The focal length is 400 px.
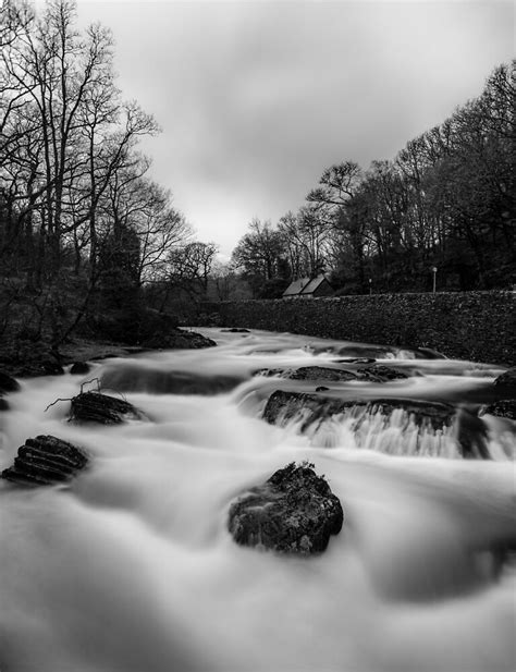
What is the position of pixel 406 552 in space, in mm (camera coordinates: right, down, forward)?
(1304, 1901, 3518)

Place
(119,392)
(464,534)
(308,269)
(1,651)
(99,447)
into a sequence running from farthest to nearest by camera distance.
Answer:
(308,269) → (119,392) → (99,447) → (464,534) → (1,651)

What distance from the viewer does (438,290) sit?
96.4ft

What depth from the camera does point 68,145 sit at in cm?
1711

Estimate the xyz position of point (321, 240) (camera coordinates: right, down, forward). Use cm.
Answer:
(813, -1223, 5119)

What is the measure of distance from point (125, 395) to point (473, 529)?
6.96 meters

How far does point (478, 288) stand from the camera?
26609mm

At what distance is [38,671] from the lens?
2305 millimetres

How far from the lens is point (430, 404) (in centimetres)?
577

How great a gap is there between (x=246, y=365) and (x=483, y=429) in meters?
7.18

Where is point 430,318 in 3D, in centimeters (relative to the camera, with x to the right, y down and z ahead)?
(580, -59, 1347)

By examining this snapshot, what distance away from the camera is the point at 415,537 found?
3.70 m

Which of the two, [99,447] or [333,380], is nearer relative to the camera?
[99,447]

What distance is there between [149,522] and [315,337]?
1624cm

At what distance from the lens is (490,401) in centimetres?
688

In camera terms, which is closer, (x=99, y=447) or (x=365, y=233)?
(x=99, y=447)

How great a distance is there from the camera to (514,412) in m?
5.59

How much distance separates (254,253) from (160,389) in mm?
45298

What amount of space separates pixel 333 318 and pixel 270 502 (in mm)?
15569

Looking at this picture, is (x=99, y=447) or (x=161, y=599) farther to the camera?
(x=99, y=447)

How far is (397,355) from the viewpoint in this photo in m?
13.1

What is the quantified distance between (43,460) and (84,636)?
2556mm

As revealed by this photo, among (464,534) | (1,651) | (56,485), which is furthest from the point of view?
(56,485)
